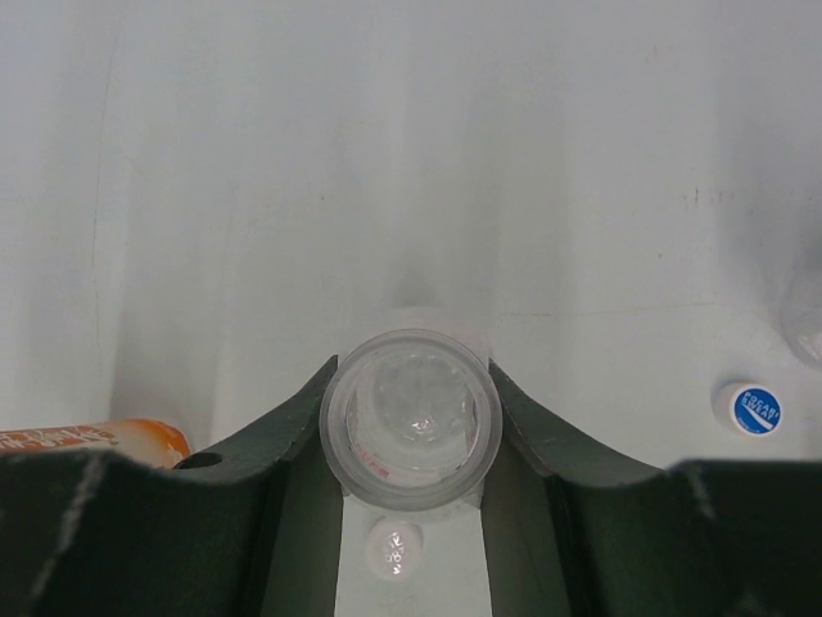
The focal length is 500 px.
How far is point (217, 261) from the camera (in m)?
0.320
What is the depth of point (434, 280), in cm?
31.1
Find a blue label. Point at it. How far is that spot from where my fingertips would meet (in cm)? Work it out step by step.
Where the fingertips would meet: pixel (412, 368), depth ≈ 14.9 cm
Blue label: pixel (758, 411), depth ≈ 27.4 cm
Forward = object depth - fingertip depth = 27.4 - 14.9 = 12.5 cm
Right of the fingertips ≈ 19.0 cm
Down from the fingertips ≈ 3.8 cm
Distance = sqrt(forward^2 + right^2 + down^2) = sqrt(12.5^2 + 19.0^2 + 3.8^2) = 23.1 cm
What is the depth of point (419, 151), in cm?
32.5
